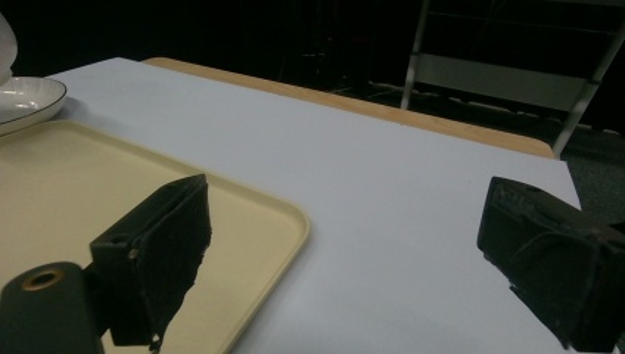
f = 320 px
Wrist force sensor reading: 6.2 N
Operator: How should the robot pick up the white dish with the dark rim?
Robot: Gently, by its rim
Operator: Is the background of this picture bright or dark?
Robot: Very dark
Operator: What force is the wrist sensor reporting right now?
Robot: The wrist sensor is reporting a force of 6.2 N.
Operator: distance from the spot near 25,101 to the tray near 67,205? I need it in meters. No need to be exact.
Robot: 0.29 meters.
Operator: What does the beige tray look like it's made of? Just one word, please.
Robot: Plastic
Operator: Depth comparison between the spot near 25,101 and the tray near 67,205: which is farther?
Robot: The spot near 25,101.
